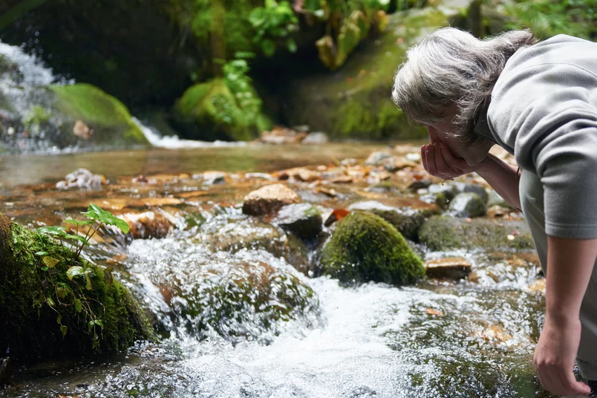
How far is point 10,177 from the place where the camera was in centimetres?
423

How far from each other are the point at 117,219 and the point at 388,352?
1071 mm

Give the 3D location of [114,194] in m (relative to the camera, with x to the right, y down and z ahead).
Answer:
(-1.20, -0.03, 3.68)

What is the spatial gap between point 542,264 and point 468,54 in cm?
58

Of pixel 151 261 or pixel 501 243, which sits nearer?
pixel 151 261

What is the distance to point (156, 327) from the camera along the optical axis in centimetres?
216

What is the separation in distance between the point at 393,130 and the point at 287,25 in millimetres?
2329

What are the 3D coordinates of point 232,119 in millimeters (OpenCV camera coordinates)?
(-933, -1140, 7915)

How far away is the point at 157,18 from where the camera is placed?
7878 millimetres

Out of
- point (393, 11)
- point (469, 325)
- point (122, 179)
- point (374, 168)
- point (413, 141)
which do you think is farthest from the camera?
point (393, 11)

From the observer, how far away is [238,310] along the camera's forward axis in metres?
2.30

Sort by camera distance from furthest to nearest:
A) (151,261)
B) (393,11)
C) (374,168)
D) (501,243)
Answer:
1. (393,11)
2. (374,168)
3. (501,243)
4. (151,261)

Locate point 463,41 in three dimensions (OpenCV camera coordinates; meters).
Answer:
(0.45, -0.43, 1.47)

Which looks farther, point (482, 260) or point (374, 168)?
point (374, 168)

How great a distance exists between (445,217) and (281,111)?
611 centimetres

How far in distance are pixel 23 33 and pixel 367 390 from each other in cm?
743

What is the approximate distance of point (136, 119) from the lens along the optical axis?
27.3 feet

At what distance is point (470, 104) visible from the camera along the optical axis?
142 cm

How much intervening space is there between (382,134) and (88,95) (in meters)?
3.99

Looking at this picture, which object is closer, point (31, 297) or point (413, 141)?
point (31, 297)

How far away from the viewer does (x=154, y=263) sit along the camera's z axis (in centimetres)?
255

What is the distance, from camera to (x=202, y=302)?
229 centimetres

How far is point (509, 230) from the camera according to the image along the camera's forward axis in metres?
3.40
